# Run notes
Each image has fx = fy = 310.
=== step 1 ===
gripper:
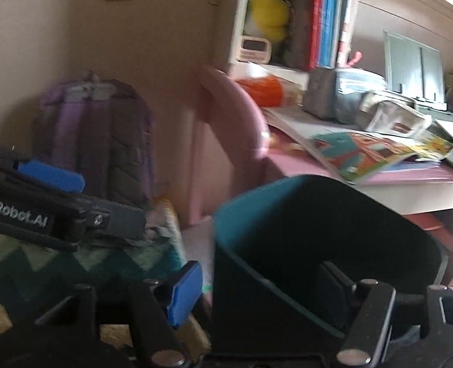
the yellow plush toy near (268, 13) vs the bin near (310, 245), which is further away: the yellow plush toy
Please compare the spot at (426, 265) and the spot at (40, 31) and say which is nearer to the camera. the spot at (426, 265)
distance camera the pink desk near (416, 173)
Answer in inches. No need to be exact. 20 inches
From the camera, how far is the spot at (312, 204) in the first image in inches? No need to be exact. 17 inches
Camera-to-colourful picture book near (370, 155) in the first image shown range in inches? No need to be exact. 18 inches
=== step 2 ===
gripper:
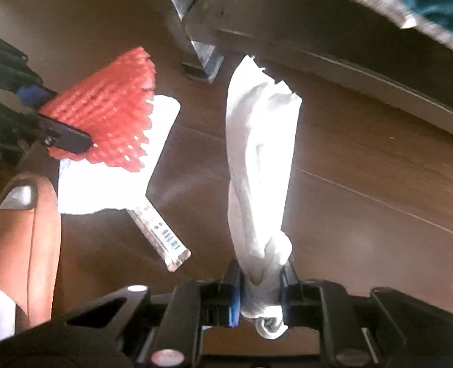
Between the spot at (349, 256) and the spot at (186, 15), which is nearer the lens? the spot at (186, 15)
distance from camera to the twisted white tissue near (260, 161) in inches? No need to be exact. 5 inches
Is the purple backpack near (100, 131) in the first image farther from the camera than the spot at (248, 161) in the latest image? yes
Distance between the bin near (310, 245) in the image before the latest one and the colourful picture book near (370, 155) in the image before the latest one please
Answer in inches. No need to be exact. 7 inches
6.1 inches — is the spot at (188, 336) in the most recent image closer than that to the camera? yes
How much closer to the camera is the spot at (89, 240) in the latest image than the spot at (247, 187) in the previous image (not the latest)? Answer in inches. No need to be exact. 6 inches
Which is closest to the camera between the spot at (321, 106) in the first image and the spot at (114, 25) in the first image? the spot at (321, 106) in the first image
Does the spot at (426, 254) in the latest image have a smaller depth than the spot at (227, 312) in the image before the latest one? yes
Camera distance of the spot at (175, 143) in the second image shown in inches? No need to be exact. 13 inches
